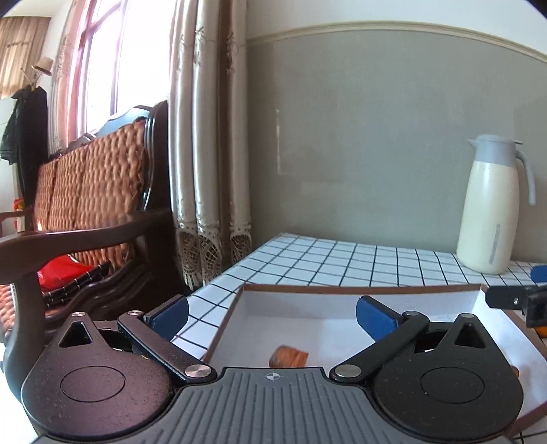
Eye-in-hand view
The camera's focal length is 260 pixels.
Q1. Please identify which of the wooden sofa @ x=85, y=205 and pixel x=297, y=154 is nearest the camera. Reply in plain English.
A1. The nearer one is pixel x=297, y=154.

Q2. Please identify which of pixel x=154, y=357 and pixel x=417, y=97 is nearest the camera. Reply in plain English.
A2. The nearer one is pixel x=154, y=357.

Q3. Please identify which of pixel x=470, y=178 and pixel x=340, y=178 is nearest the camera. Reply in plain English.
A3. The nearer one is pixel x=470, y=178.

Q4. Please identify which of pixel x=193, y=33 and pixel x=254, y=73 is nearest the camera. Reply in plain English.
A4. The nearer one is pixel x=193, y=33.

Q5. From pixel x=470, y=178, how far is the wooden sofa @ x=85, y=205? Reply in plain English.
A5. Straight line: 48.0 in.

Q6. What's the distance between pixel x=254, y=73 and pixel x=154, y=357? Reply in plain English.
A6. I get 28.9 in.

